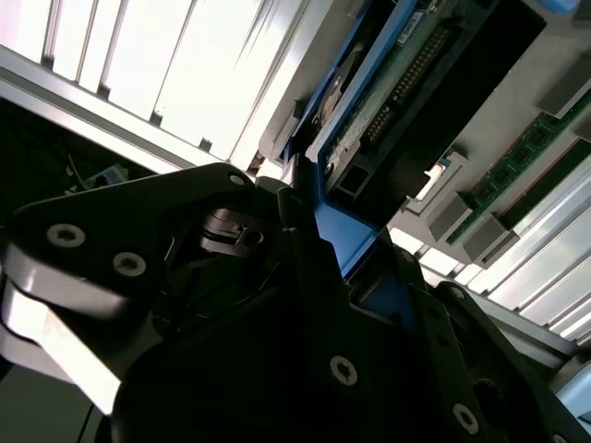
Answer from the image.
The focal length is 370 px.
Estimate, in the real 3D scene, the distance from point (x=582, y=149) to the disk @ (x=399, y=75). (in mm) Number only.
212
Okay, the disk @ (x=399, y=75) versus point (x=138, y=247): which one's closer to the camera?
point (x=138, y=247)
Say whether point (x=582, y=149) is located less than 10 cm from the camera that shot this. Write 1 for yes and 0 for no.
0
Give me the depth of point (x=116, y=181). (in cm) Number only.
119.1
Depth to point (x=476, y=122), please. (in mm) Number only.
248
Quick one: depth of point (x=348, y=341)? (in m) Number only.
0.072
